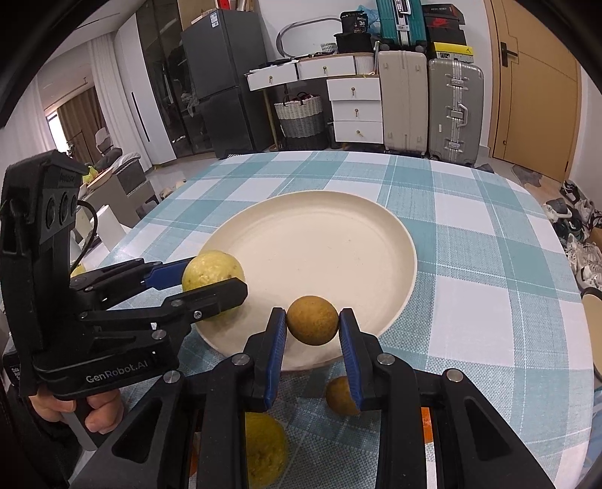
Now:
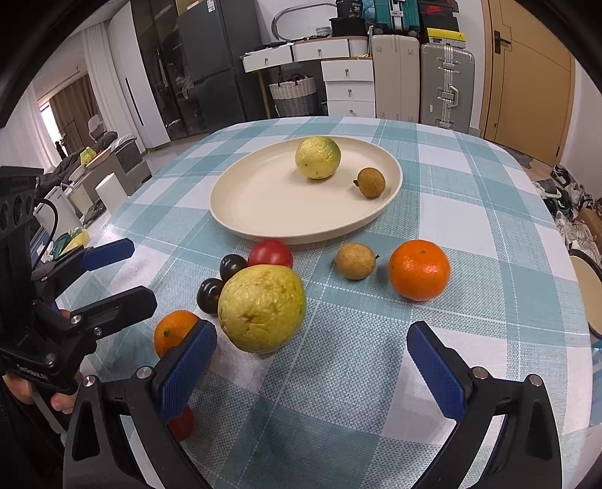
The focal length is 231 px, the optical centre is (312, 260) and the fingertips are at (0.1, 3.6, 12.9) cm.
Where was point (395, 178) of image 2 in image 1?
[408, 262]
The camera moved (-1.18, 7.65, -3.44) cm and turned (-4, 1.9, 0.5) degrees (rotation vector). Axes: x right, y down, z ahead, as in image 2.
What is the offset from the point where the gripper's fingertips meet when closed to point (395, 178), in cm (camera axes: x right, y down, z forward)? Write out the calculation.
Match in image 1: (408, 262)
Lens distortion: too large to triangulate
Depth: about 21.8 cm
Right of the camera: about 8.7 cm
Down from the camera: about -8.5 cm
From the fingertips = (right, down, depth) - fingertips = (8.7, -8.5, 21.8) - (0.1, 3.6, 12.9) = (8.6, -12.1, 8.9) cm
Between the fingers? no
